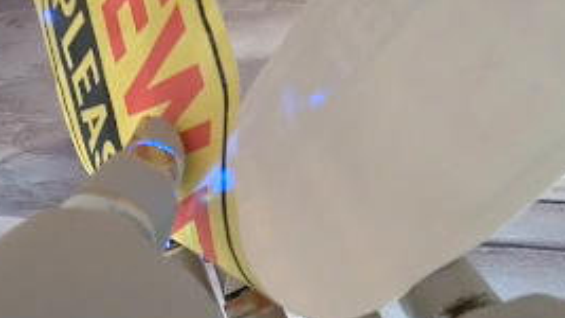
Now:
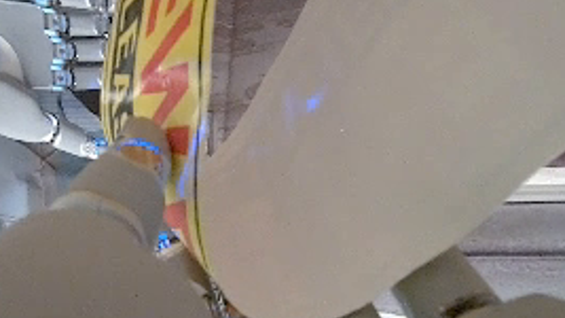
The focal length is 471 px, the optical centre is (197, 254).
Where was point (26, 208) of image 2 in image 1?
out of view
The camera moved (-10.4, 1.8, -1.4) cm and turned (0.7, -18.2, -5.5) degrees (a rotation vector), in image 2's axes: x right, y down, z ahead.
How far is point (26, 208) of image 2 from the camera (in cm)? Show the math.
In image 1: out of view, so can't triangulate
Depth by eye ~ 88.8 cm
